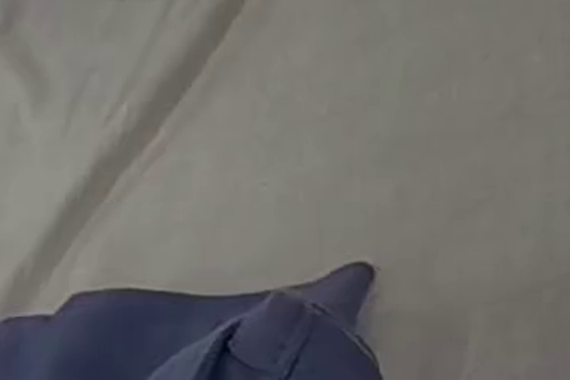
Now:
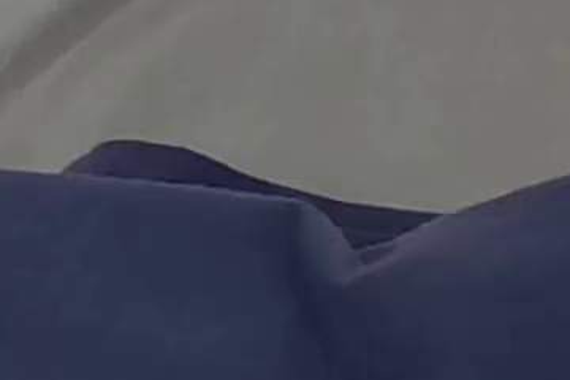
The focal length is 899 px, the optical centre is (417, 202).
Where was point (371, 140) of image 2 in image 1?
[239, 249]
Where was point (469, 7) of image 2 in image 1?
[297, 134]
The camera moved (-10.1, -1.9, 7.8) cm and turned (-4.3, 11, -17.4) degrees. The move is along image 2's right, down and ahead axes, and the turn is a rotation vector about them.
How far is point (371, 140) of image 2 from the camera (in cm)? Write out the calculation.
Same point in image 1: (239, 249)
Lens distortion: small
Without the rotation = (239, 249) rotated by (4.3, -11, 17.4) degrees = (57, 97)
Parallax in x = 57 − 371 = -314 px
Pixels from centre = 57 − 417 = -360 px
Depth = (focal length × move right − pixels from centre × move ahead) / parallax = (899 × (-10.1) − (-360) × 7.8) / (-314) = (-9079.9 − (-2808)) / (-314) = -6271.9 / (-314) = 20.0 cm
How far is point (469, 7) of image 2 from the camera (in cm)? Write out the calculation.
Same point in image 1: (297, 134)
Lens distortion: small
Without the rotation = (297, 134) rotated by (4.3, -11, 17.4) degrees = (153, 0)
Parallax in x = 153 − 469 = -316 px
Pixels from centre = 153 − 417 = -264 px
Depth = (focal length × move right − pixels from centre × move ahead) / parallax = (899 × (-10.1) − (-264) × 7.8) / (-316) = (-9079.9 − (-2059.2)) / (-316) = -7020.7 / (-316) = 22.2 cm
